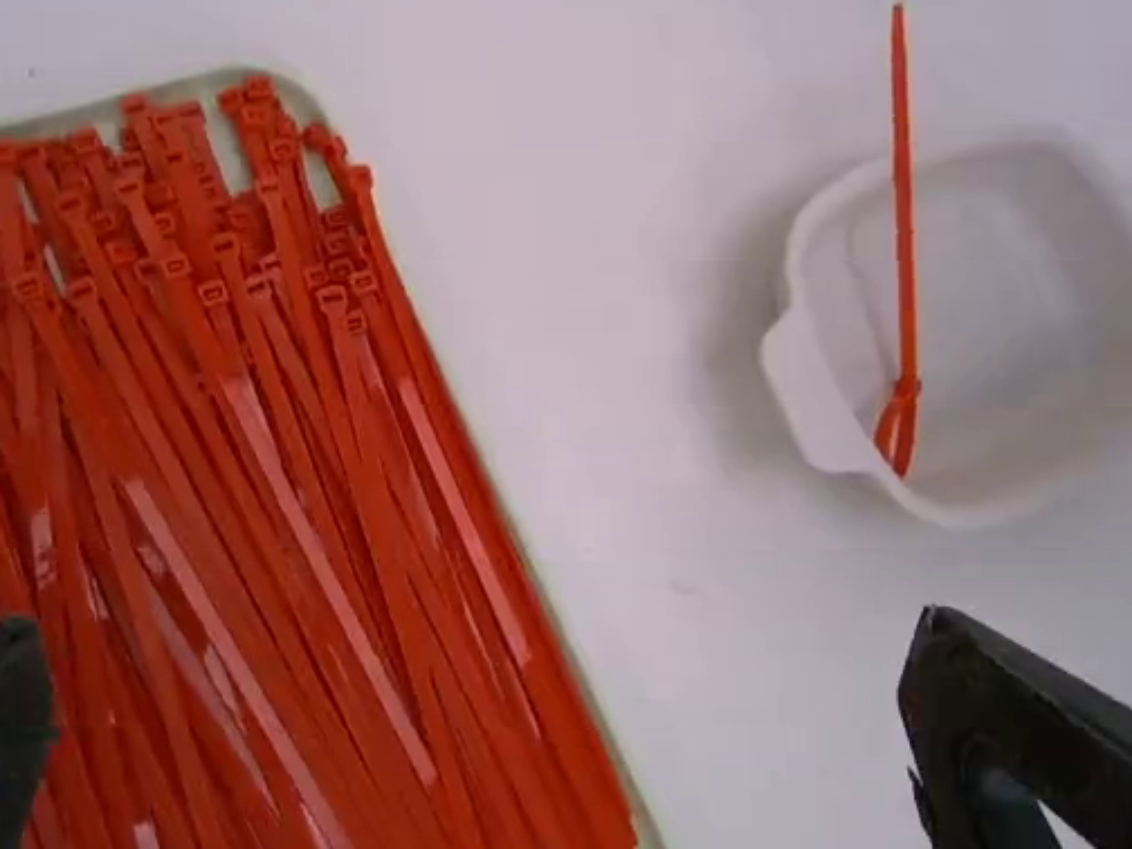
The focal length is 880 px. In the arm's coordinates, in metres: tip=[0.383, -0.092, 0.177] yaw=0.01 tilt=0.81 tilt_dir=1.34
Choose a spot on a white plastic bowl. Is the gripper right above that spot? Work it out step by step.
White plastic bowl: at (1041, 313)
Spot straight below the gripper: (330, 641)
Error right in the image ~ 0.323 m
Error up in the image ~ 0.140 m
Image right, in the arm's axes = (cos(yaw), sin(yaw)) = (cos(0.01), sin(0.01)) = (1.000, 0.010)
Image up, in the arm's axes = (-sin(yaw), cos(yaw)) = (-0.010, 1.000)
Move = error right * image right + error up * image up = 0.323 * (1.000, 0.010) + 0.140 * (-0.010, 1.000) = (0.322, 0.143) m
New position = tip + move = (0.383, -0.092) + (0.322, 0.143) = (0.705, 0.051) m
Length of the move = sqrt(0.322**2 + 0.143**2) = 0.352 m
Lined up (within 0.02 m)? 0.352 >= 0.02, so no
